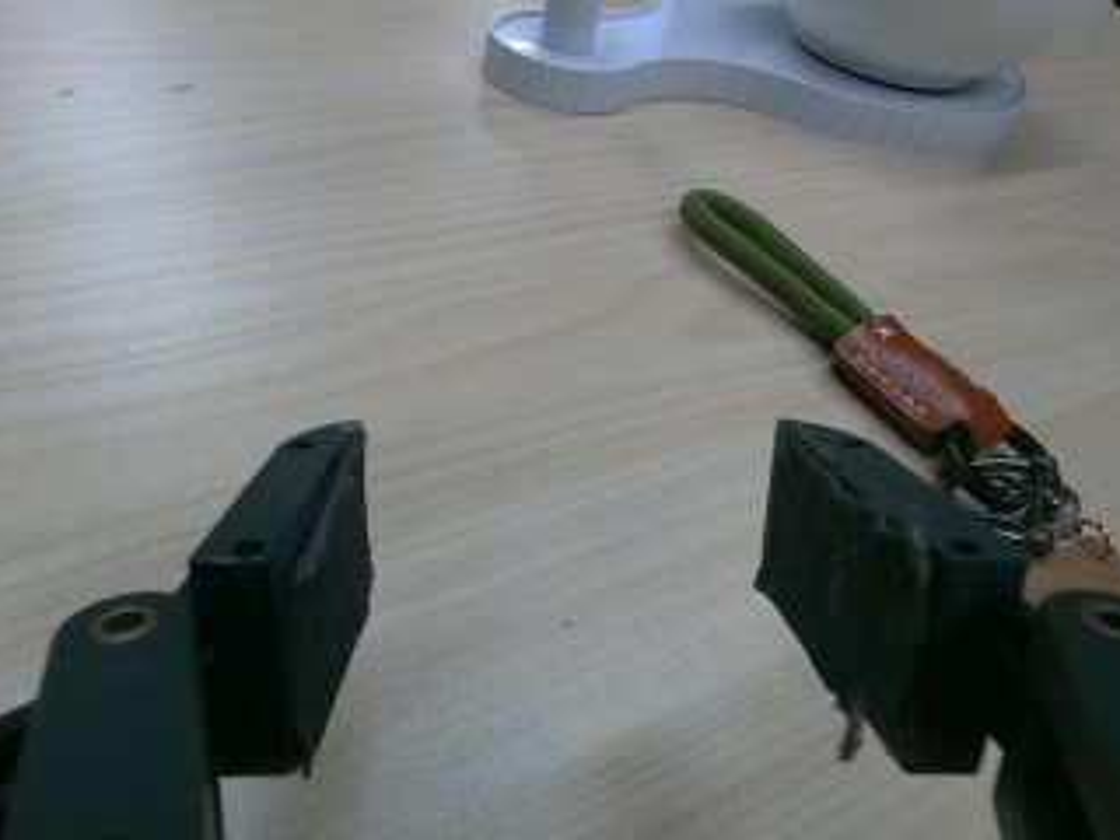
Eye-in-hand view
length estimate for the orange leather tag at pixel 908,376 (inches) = 1.6
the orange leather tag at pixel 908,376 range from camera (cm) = 17.6
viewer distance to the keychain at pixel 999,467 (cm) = 16.4
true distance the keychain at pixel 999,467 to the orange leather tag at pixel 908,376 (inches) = 1.1
